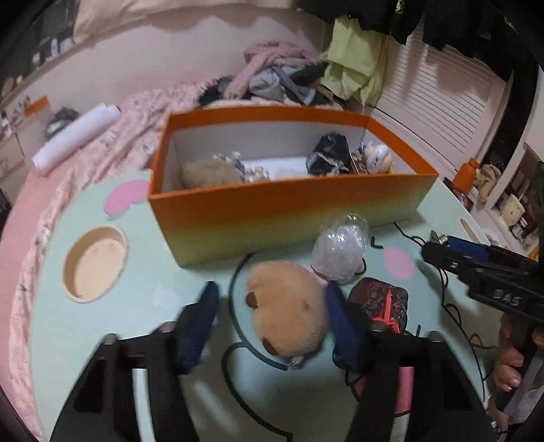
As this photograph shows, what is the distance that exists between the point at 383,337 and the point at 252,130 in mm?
213

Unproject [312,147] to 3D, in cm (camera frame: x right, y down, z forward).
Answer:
(4.8, -9.0, 24.3)

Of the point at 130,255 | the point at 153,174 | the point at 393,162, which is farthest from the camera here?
the point at 393,162

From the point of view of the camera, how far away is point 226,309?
0.122 meters

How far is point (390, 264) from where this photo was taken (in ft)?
0.507

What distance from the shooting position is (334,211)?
0.143 meters

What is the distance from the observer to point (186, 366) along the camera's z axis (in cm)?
5.9

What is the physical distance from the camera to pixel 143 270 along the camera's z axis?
131mm

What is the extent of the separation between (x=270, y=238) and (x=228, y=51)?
1275mm

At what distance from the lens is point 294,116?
212mm

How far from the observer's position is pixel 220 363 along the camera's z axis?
0.098 m

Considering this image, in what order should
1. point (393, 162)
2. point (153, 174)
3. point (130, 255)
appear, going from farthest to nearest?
point (393, 162)
point (130, 255)
point (153, 174)

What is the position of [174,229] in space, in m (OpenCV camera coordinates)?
(-0.054, 0.004, 0.109)

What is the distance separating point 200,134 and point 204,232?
12.1 cm

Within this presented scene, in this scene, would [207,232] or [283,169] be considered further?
[283,169]

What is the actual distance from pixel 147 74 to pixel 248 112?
4.146ft

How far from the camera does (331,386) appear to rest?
0.092m

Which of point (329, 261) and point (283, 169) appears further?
point (283, 169)

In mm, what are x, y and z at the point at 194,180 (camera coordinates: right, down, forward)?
(-60, -31, 153)

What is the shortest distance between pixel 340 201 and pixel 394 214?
0.263 ft

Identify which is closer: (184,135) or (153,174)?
(153,174)

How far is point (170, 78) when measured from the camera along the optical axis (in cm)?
94.6

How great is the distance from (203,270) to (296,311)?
74 millimetres
